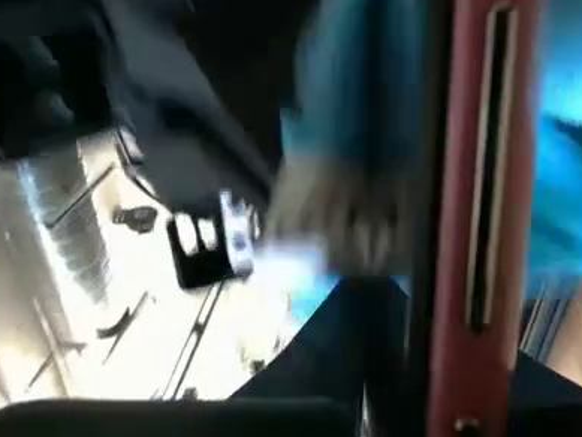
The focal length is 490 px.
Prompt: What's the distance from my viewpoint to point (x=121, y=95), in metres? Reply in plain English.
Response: Point (x=121, y=95) lies at roughly 0.166 meters from the camera.

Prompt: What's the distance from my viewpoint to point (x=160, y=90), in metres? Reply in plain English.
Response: Point (x=160, y=90) lies at roughly 0.150 meters from the camera.

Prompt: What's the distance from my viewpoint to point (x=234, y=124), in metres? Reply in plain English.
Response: Point (x=234, y=124) lies at roughly 0.132 meters from the camera.

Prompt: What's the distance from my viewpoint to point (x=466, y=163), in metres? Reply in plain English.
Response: Point (x=466, y=163) lies at roughly 0.052 meters from the camera.

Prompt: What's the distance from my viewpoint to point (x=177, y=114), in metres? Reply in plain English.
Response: Point (x=177, y=114) lies at roughly 0.152 meters from the camera.

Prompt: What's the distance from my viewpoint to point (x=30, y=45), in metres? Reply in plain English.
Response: Point (x=30, y=45) lies at roughly 0.162 meters from the camera.

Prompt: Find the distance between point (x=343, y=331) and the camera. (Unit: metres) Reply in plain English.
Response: Measured from the camera, point (x=343, y=331) is 0.076 meters away.

